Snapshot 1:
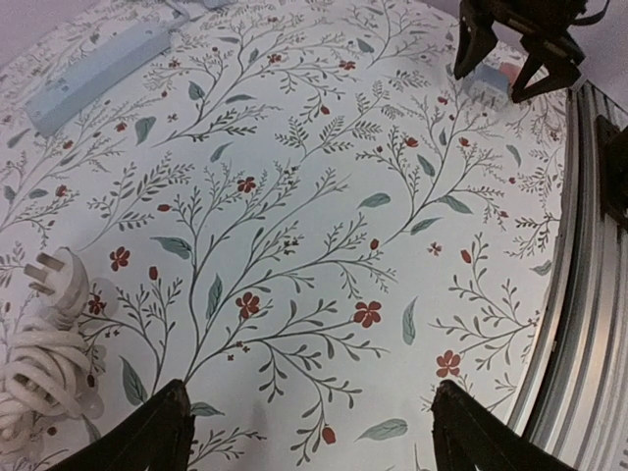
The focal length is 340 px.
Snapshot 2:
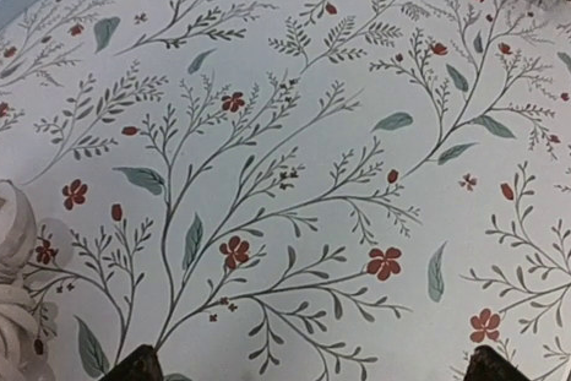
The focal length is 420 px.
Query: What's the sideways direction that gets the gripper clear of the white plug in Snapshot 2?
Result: Right.
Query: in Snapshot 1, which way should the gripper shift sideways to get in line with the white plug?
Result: Left.
